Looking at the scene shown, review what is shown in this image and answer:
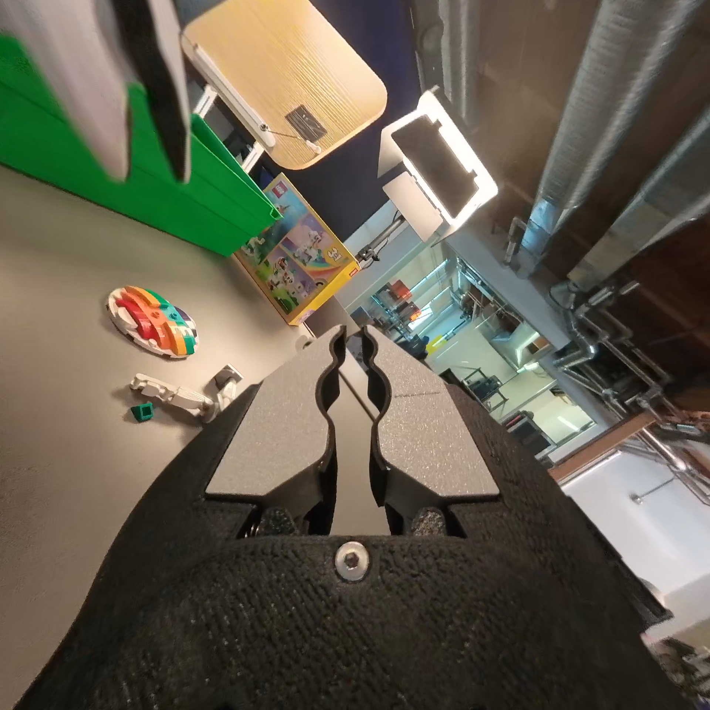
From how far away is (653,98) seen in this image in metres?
2.27

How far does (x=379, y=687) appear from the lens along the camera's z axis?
0.04 metres

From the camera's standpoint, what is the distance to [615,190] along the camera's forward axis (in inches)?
117.81

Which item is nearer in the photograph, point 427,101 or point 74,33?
point 74,33

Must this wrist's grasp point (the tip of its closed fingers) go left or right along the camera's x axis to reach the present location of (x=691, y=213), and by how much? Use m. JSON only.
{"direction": "right", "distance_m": 2.270}

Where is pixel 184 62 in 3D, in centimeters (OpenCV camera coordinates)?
(-64.0, -109.9, 112.0)

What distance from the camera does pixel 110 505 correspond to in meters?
0.12

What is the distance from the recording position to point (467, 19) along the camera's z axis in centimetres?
230.6

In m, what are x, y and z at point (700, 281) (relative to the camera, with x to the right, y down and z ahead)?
(3.413, -0.725, 2.942)

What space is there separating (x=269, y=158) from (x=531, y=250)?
361.1 cm

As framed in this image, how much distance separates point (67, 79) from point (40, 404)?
12.0 cm

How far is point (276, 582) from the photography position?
0.05 metres

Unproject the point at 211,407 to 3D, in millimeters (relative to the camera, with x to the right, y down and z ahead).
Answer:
(-92, 33, 190)

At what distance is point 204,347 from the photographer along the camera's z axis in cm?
24.7

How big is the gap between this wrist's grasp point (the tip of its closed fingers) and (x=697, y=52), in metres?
3.43

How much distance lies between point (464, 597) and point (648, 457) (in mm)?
6633

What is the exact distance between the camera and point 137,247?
269mm

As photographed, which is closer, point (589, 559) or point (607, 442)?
point (589, 559)

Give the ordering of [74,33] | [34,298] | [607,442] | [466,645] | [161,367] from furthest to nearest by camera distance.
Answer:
1. [607,442]
2. [161,367]
3. [34,298]
4. [74,33]
5. [466,645]

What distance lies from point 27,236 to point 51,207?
0.05 meters

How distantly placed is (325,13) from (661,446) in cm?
580.5

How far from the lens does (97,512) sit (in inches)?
4.60

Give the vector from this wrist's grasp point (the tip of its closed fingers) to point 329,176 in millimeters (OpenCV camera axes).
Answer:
(-154, -1074, 1666)

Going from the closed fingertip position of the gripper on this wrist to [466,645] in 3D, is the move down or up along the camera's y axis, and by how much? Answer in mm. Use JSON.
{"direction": "down", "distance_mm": 54}

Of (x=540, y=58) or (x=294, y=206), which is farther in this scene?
(x=540, y=58)

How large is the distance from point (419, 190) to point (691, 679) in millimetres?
6289

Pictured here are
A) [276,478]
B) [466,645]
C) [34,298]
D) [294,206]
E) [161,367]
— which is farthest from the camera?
[294,206]
